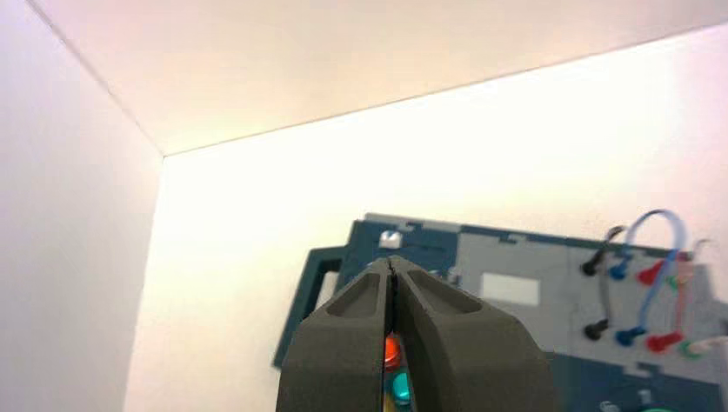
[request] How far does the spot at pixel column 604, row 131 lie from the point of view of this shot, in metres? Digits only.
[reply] 0.506
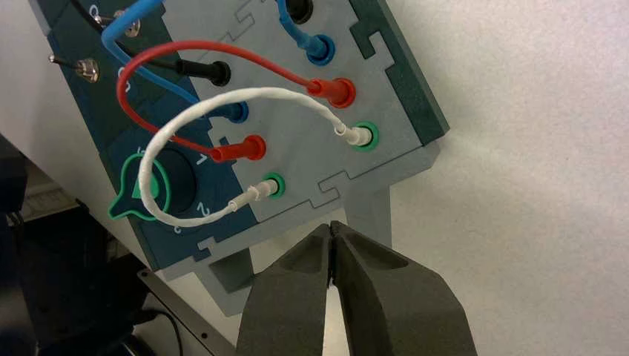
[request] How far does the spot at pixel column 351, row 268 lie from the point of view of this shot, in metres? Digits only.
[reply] 0.100
